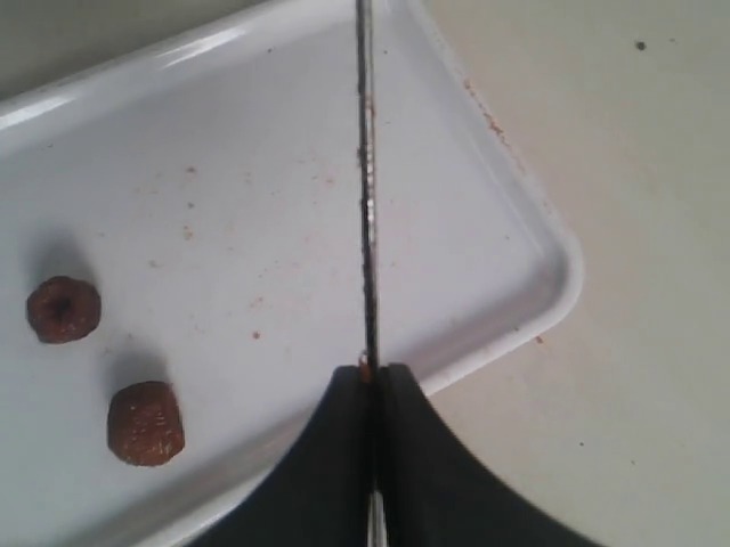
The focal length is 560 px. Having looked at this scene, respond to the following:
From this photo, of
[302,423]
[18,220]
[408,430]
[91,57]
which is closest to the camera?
[408,430]

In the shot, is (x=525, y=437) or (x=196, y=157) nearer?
(x=525, y=437)

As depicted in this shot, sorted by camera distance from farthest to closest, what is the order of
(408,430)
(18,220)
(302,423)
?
(18,220) > (302,423) > (408,430)

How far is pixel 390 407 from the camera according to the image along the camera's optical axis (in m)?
0.096

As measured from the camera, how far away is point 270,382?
227mm

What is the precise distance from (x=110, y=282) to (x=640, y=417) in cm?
22.6

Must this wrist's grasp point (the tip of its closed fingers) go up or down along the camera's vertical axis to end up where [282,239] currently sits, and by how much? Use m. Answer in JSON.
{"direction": "up", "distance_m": 0.039}

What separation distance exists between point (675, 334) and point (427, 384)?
4.42 inches

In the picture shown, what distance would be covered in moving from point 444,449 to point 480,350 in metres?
0.150

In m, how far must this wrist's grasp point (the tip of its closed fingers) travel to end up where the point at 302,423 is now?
0.111

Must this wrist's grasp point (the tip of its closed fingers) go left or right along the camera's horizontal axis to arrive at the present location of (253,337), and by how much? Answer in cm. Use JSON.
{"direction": "left", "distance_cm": 4.7}

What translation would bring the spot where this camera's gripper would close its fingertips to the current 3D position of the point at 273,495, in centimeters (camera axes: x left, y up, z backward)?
(1.3, 0.2, 4.7)

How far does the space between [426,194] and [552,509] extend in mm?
139

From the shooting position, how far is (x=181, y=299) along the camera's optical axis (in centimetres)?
23.6

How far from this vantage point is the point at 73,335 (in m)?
0.218

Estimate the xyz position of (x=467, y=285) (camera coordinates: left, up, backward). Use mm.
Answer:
(-45, -15, -244)

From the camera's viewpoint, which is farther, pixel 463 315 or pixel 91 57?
pixel 91 57

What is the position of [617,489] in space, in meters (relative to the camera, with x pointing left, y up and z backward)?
(-0.100, -0.094, -0.223)

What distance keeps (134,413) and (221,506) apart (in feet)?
0.153

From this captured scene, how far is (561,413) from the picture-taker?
231 mm

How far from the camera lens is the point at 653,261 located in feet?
0.834

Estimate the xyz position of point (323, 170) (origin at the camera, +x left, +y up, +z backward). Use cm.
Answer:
(1.8, 3.7, -25.8)

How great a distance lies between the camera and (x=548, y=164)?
267mm

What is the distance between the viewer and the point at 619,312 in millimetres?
245

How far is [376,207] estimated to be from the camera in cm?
25.3

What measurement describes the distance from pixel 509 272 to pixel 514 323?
24 mm
